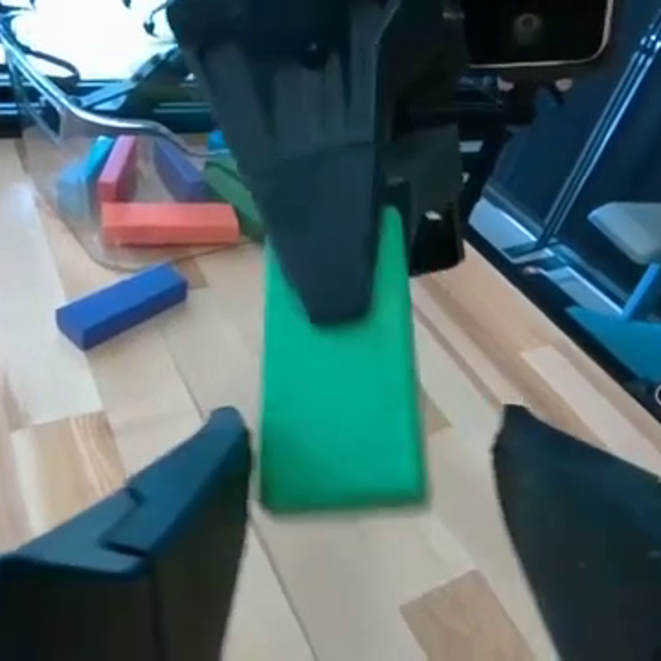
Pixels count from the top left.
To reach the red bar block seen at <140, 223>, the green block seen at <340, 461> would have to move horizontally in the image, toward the left.
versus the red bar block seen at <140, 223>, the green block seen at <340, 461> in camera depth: closer
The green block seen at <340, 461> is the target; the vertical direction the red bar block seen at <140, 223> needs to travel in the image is down.
